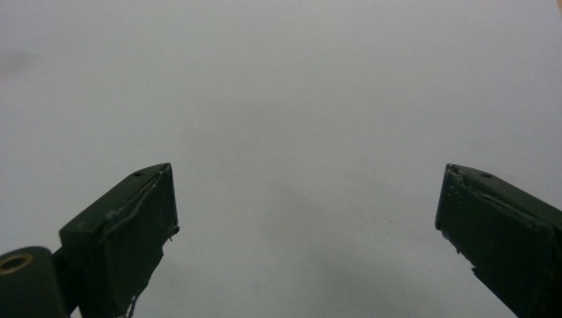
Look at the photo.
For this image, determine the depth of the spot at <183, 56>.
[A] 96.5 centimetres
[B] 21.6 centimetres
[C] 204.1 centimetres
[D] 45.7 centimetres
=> [B] 21.6 centimetres
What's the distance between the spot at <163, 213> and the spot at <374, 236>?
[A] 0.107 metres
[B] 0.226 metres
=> [A] 0.107 metres
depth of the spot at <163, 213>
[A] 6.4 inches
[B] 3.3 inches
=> [B] 3.3 inches
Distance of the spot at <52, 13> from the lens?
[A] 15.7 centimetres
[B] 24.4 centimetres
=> [B] 24.4 centimetres
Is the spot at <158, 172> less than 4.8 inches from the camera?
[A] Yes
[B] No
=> [A] Yes
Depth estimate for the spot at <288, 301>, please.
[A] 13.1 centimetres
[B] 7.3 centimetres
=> [A] 13.1 centimetres
